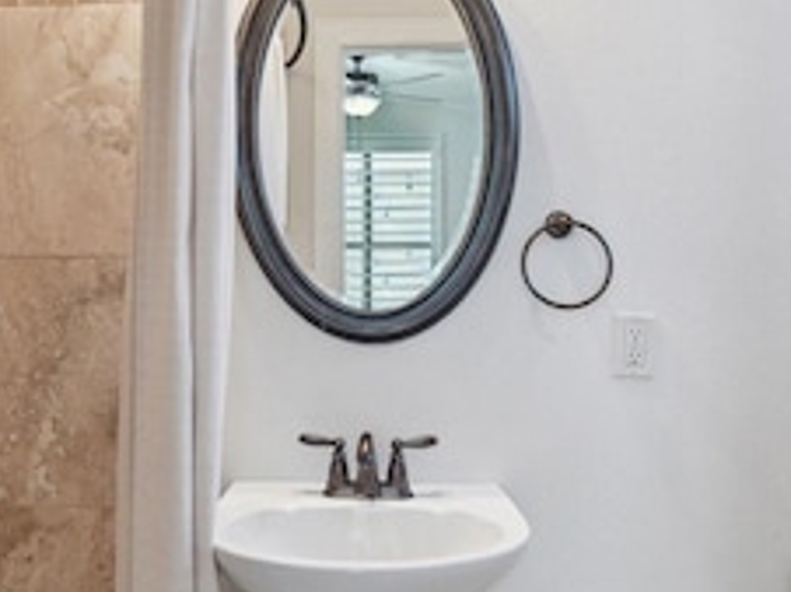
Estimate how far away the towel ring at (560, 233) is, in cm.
149.3
